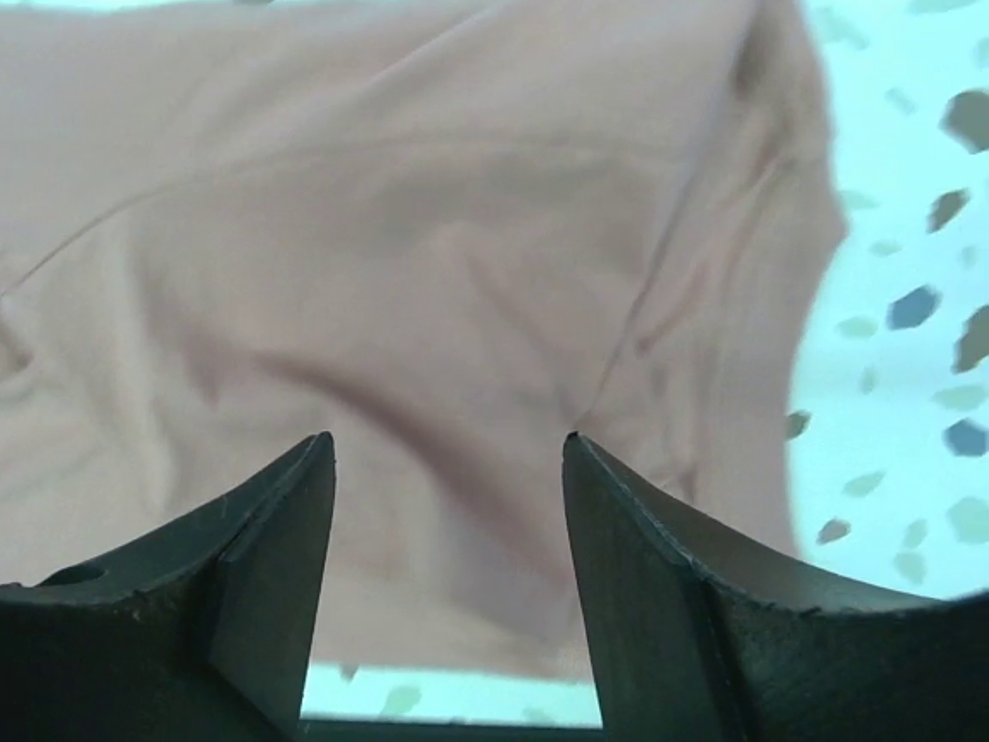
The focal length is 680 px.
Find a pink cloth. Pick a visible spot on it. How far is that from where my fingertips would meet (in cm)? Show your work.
Where the fingertips would meet: at (446, 452), depth ≈ 14.9 cm
Pink cloth: at (445, 231), depth ≈ 22.1 cm
Forward = object depth − fingertip depth = 22.1 − 14.9 = 7.2 cm
Right of the fingertips ≈ -0.1 cm
Down from the fingertips ≈ -6.4 cm
Distance = √(forward² + right² + down²) = √(7.2² + (-0.1)² + (-6.4)²) = 9.6 cm
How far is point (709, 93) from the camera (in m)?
0.20
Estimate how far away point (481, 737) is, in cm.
27.7
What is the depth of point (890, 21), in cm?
19.3
